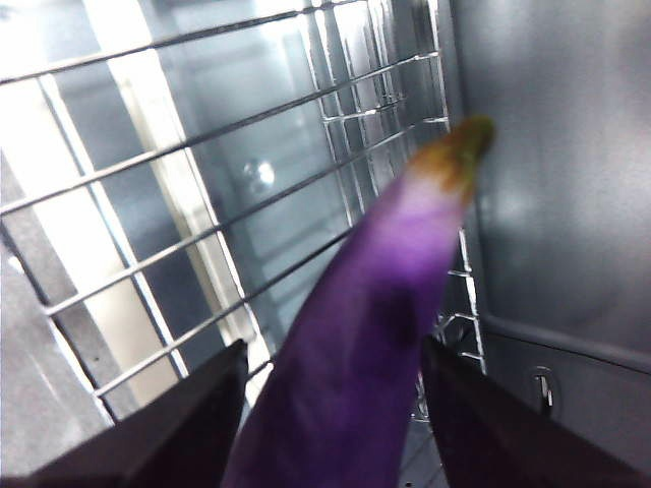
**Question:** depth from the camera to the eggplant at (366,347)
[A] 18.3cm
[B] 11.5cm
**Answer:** B

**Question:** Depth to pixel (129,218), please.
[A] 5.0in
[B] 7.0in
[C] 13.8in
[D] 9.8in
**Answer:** B

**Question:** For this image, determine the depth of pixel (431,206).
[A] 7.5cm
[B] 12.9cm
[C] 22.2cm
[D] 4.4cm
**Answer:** B

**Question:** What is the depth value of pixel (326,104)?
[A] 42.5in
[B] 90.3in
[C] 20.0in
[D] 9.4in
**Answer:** D

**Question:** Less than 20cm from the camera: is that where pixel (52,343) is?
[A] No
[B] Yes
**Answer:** B

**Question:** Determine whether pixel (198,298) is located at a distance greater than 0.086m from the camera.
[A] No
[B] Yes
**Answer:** B

